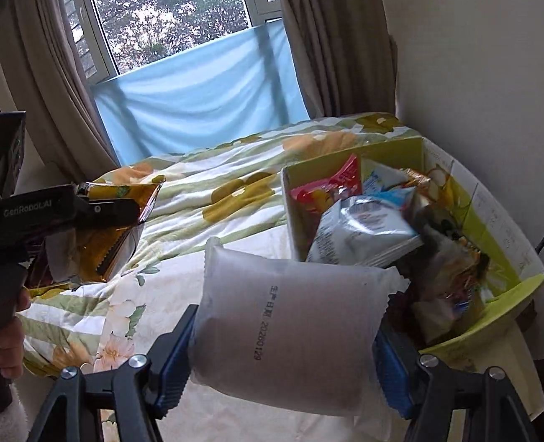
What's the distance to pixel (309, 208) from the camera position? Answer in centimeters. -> Around 35.6 cm.
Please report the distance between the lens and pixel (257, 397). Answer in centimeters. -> Around 8.9 cm.
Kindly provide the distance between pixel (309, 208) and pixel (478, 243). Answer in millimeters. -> Around 247 mm.
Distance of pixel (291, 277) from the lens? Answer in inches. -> Around 4.3 in.
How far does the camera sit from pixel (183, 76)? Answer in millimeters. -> Around 1290 mm.
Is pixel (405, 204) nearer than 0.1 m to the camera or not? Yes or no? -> No.
